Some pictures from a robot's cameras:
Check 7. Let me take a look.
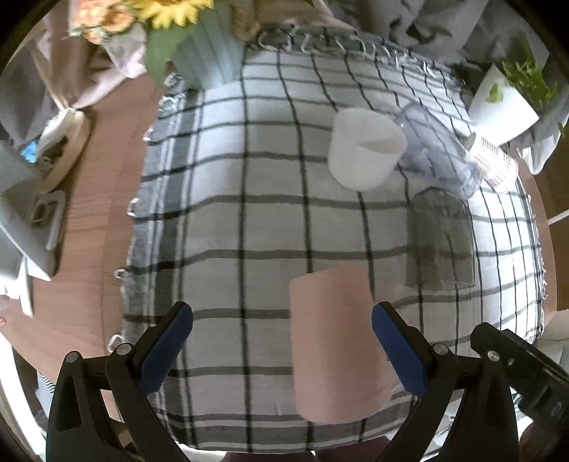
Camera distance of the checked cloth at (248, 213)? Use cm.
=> 20.4 centimetres
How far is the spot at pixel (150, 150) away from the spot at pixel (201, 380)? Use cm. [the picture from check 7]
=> 26.8 centimetres
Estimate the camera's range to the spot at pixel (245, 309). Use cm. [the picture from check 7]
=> 18.4 centimetres
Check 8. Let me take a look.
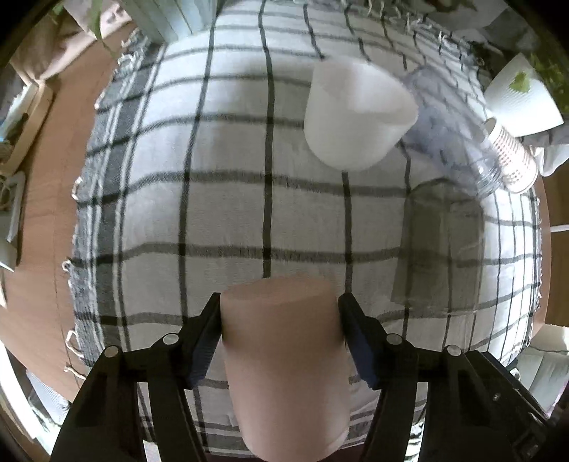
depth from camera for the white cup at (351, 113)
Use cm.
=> 9.1 centimetres
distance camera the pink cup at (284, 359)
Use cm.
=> 8.5 centimetres
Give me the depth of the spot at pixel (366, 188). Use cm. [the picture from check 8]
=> 16.1 centimetres
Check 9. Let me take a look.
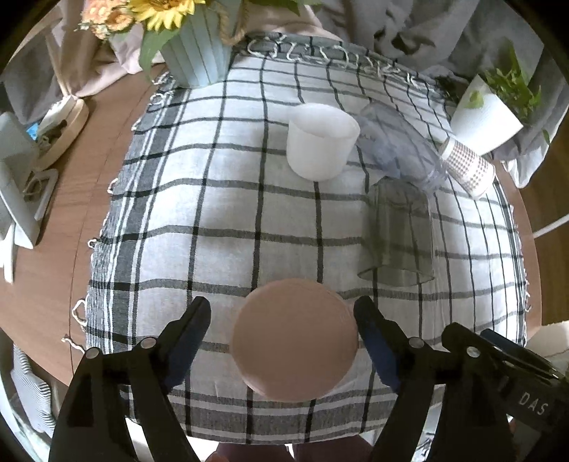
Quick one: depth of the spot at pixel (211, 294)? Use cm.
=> 18.6 centimetres
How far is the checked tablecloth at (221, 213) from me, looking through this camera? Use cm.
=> 20.9 centimetres
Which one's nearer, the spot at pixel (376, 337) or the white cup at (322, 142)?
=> the spot at pixel (376, 337)
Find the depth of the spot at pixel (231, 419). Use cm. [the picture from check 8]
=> 13.9 centimetres
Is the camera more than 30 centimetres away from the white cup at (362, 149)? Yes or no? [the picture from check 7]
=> no
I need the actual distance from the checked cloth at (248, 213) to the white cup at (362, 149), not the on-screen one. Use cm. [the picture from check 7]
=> 11.7 centimetres
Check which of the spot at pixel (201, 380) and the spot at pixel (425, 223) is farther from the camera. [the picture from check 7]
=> the spot at pixel (425, 223)
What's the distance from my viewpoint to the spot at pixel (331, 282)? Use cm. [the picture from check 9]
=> 19.9 centimetres
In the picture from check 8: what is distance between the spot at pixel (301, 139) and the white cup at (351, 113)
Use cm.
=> 7.1 centimetres
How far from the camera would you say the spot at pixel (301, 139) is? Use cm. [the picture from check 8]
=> 15.7 centimetres
